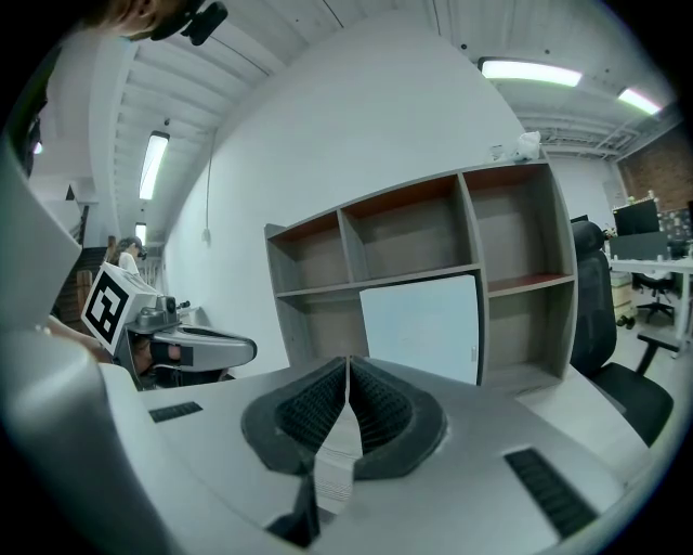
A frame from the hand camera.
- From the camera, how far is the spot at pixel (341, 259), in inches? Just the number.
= 23.1
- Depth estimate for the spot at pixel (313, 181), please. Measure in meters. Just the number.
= 0.621
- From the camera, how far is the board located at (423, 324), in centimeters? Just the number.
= 32.1
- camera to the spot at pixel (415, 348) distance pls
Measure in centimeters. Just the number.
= 33.1
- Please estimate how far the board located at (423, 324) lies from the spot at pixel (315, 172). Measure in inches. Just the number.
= 26.6
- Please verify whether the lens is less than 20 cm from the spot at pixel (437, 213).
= no
